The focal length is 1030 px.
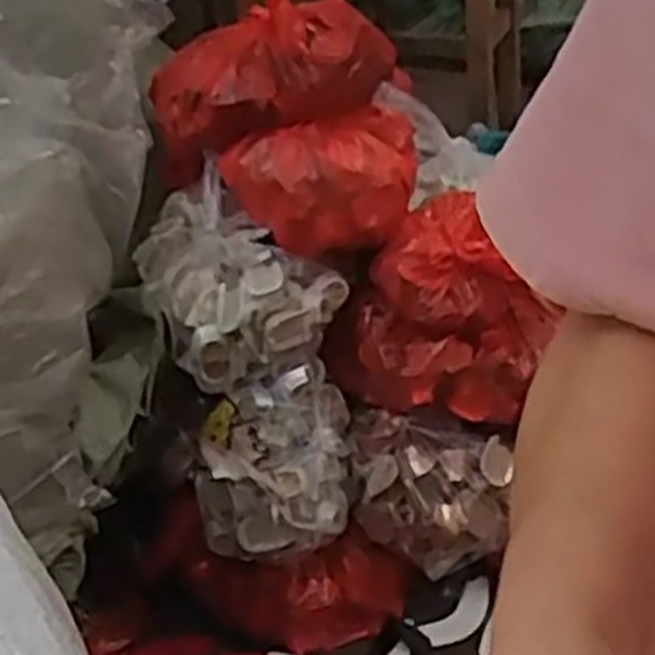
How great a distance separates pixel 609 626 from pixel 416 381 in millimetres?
897

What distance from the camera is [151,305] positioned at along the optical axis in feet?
3.778

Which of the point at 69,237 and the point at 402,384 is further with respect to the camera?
the point at 402,384

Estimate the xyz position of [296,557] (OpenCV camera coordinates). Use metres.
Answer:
(-0.035, 0.258, 1.149)

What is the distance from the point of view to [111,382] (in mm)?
1105

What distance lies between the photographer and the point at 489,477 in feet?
3.722

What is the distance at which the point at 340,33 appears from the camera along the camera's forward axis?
1.185 meters

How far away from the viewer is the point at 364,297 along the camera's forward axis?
1.169m

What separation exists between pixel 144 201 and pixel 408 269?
12.71 inches

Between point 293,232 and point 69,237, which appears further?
point 293,232

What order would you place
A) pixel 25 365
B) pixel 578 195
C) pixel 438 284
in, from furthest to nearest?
pixel 438 284 > pixel 25 365 > pixel 578 195

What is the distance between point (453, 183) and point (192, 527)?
525 mm

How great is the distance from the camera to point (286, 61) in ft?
3.712

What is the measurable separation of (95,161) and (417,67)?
97.0 centimetres

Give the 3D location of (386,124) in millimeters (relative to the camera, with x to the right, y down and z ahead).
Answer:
(69, -233, 1188)

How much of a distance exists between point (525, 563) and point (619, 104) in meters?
0.127

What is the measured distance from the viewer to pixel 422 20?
2.838 meters

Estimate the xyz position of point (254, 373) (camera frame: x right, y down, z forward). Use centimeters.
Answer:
(-7.9, 5.0, 112.9)

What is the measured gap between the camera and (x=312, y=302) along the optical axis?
3.673 feet

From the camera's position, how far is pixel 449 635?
119.0 centimetres

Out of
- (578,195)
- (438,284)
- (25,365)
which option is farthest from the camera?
(438,284)

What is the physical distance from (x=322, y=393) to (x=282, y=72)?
0.358 meters

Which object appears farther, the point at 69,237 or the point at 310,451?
the point at 310,451
